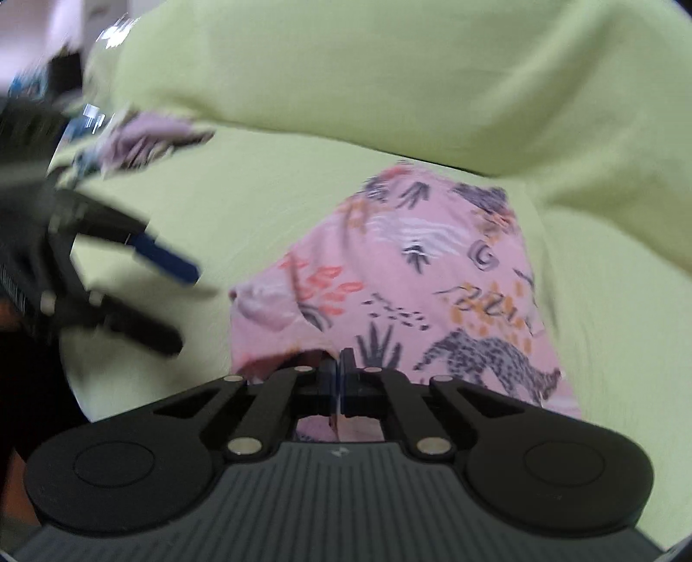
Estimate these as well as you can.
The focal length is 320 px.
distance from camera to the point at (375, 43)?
17.6 inches
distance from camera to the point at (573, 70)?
12.1 inches
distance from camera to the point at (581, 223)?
16.9 inches
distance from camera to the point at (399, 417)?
2.8 inches
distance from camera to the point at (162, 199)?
16.2 inches
